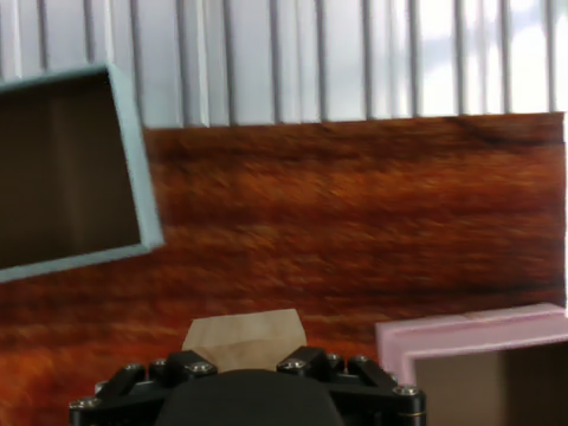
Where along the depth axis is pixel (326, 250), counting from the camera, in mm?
476 mm
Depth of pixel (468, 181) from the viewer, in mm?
483 mm
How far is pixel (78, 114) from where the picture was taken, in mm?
453 mm
